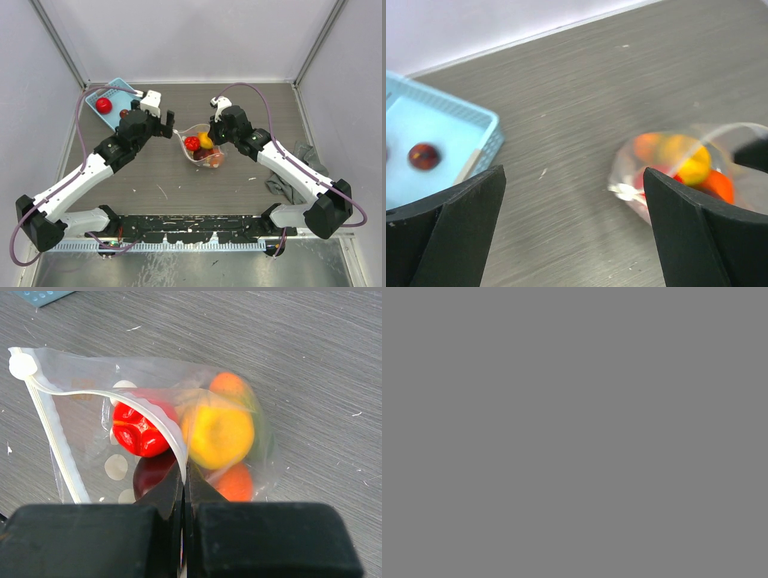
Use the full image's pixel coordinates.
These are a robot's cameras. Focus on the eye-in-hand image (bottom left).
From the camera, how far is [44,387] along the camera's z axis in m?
0.155

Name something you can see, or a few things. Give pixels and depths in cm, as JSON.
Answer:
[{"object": "zip-top bag", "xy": [77, 417], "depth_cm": 37.5}]

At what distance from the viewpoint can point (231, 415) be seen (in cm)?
21.8

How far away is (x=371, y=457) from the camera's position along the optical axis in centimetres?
29.7

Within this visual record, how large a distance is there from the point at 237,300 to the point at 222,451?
0.248m

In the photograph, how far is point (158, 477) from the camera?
0.224 m

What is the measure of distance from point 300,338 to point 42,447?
428 millimetres

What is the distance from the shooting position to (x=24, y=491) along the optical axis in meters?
0.385

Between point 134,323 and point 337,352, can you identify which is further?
point 134,323

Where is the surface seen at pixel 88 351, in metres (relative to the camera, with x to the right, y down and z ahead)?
(-0.161, -0.140, 0.378)

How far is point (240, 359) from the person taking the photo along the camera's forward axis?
1.095 ft

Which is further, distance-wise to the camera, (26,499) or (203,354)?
(26,499)

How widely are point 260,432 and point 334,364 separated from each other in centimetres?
13.3

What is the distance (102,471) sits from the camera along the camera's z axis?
14.23 inches

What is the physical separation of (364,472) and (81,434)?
0.405 m

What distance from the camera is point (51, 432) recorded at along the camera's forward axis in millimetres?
171

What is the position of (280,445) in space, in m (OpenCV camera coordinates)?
(0.125, 0.011, 0.318)

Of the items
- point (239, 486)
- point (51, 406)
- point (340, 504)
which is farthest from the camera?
point (340, 504)
